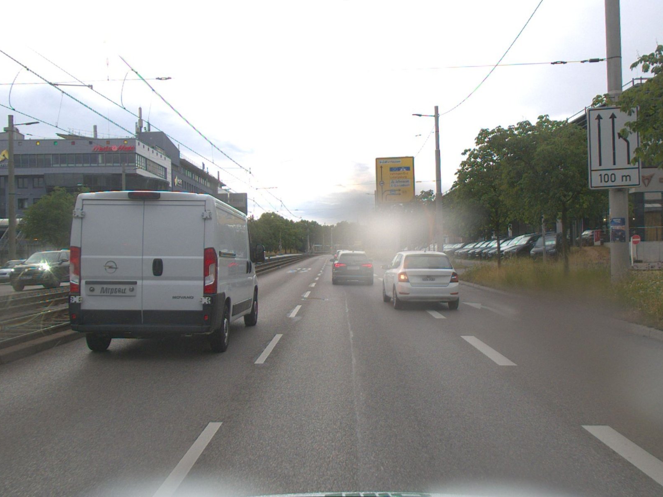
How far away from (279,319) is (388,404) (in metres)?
7.85

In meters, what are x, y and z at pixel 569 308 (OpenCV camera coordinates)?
(5.81, 1.39, 16.27)

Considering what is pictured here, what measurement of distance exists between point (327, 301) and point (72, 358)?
10424mm

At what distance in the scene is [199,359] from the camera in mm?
9241

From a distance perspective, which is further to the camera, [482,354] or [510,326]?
[510,326]

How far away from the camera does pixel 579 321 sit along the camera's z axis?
1401 centimetres

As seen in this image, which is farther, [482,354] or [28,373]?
[482,354]

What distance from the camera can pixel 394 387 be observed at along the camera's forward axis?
7.47 meters

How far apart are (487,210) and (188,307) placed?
900 inches

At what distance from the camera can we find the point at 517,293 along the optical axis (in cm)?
2073

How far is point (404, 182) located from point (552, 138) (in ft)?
119

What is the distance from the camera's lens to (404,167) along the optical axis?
56545 millimetres

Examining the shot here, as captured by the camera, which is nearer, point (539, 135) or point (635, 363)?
point (635, 363)

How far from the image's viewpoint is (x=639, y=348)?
10.3 m

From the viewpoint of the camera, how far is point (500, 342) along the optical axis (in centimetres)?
1087

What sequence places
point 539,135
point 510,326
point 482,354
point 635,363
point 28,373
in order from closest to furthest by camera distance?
point 28,373 → point 635,363 → point 482,354 → point 510,326 → point 539,135

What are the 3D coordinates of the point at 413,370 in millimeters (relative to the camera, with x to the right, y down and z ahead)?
(1024, 1455, 8337)

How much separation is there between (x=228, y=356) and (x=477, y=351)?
3.80m

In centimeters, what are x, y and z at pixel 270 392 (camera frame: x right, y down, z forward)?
(-65, 146, 717)

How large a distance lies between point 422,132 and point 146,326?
4958 centimetres

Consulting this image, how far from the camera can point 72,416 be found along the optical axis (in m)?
6.06

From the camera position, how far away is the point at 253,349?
10.2 m

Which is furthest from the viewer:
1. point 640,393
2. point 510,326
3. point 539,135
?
point 539,135
